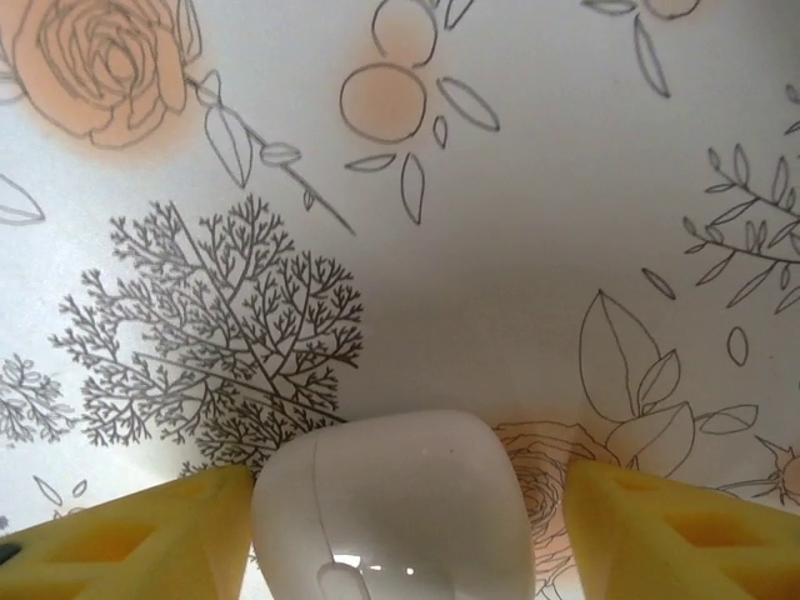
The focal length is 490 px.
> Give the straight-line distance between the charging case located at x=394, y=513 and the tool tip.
0.021 m
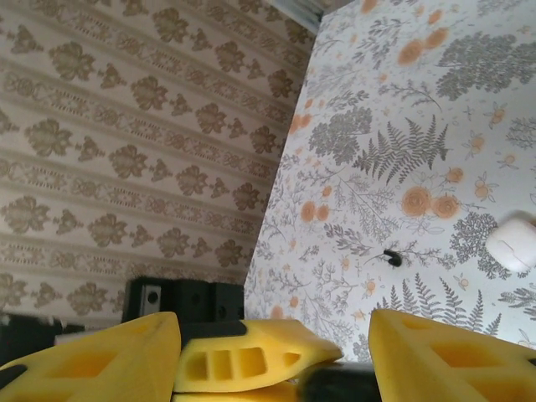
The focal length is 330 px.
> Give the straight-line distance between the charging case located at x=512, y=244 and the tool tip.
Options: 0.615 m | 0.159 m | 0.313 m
0.313 m
